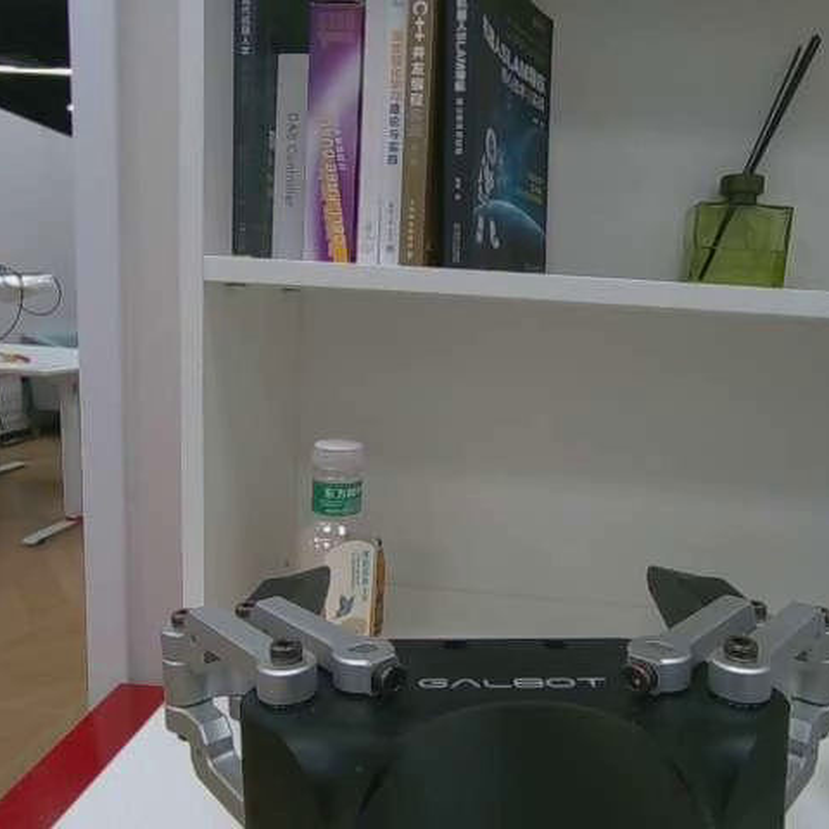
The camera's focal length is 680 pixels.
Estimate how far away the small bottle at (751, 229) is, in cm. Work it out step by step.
Real size ≈ 9.0 cm
Endpoints: (689, 224), (790, 233)
Size in the image = √((790 - 689)² + (233 - 224)²) = 101 px
Depth = focal length · real size / size in the image = 680 · 9.0 / 101 = 60.6 cm
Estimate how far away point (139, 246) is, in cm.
72.6
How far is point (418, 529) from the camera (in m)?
0.743
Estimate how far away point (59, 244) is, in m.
4.749
